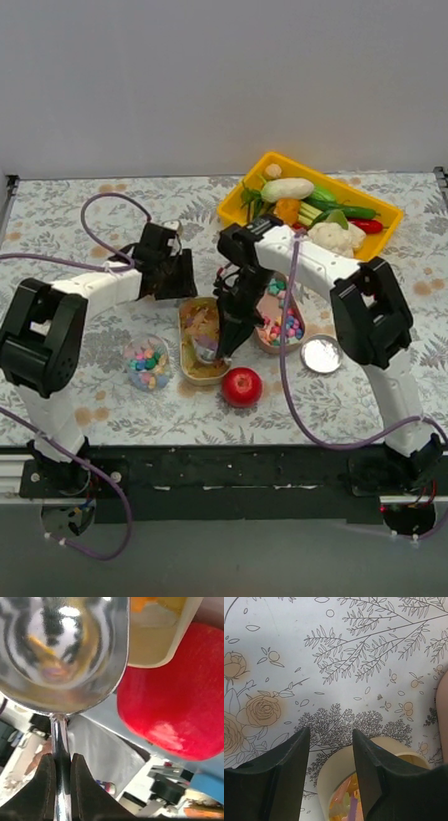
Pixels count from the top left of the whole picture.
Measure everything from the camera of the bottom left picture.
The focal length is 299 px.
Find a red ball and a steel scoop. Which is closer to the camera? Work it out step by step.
Red ball: at (190, 696), depth ≈ 14.1 cm
Steel scoop: at (46, 612), depth ≈ 10.5 cm
Depths: 10.5 < 14.1
Closer to the camera: steel scoop
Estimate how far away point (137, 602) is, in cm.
14.0
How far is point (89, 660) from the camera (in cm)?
11.4
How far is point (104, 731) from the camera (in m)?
1.125
